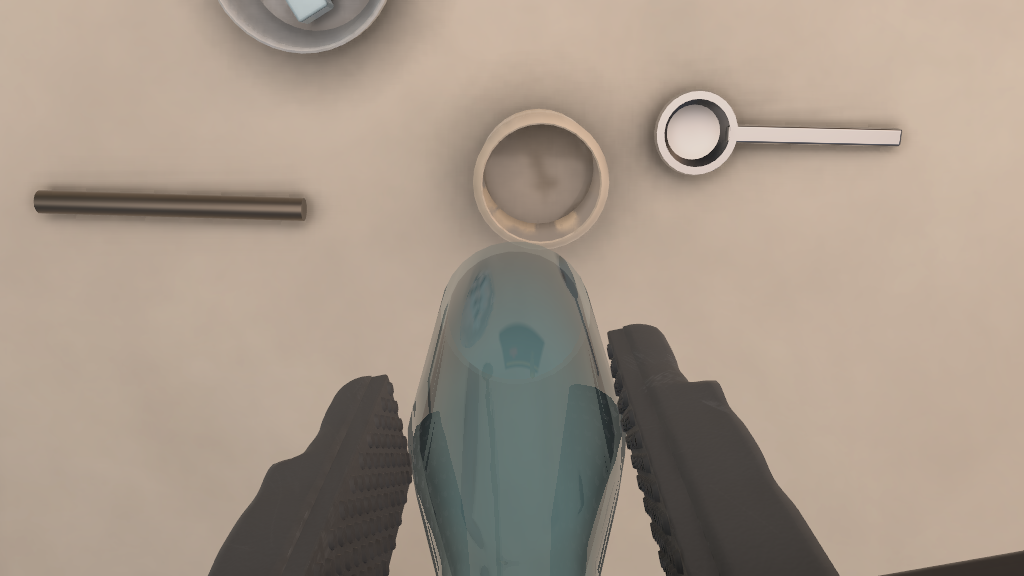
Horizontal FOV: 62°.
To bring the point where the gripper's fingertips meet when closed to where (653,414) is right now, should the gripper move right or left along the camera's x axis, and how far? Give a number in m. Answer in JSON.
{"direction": "right", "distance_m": 0.023}

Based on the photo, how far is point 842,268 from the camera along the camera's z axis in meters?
0.60

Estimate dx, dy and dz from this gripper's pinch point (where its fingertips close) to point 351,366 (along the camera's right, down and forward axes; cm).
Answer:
(-11.6, 3.2, 43.6)

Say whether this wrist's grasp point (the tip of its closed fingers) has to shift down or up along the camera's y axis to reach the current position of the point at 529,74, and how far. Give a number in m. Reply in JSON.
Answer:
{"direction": "up", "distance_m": 0.167}

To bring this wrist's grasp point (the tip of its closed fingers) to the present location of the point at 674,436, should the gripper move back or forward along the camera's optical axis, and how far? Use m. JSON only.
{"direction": "back", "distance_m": 0.060}

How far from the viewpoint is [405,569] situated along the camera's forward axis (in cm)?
66.4

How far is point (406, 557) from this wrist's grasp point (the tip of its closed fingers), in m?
0.52

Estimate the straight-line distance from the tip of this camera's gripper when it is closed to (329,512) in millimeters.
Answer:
64

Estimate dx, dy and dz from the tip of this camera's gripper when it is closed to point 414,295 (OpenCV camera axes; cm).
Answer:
(-6.8, -1.9, 42.2)

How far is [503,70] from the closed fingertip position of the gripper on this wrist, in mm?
417

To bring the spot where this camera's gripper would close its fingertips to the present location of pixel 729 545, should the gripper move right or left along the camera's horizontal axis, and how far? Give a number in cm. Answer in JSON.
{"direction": "right", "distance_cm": 2.5}

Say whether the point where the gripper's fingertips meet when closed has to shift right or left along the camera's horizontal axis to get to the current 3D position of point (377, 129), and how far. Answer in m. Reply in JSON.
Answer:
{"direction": "left", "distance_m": 0.090}

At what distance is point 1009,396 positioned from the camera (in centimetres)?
62.4

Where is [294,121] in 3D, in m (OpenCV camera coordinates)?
(-0.147, -0.112, 0.574)

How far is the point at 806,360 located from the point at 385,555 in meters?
0.52

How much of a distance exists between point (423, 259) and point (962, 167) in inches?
14.77

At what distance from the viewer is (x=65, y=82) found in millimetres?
568

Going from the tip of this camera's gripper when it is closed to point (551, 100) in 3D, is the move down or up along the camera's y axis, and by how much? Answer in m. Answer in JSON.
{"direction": "up", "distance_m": 0.150}

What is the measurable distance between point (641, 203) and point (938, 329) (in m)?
0.23

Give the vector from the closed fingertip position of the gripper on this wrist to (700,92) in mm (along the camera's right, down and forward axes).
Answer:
(123, -151, 365)
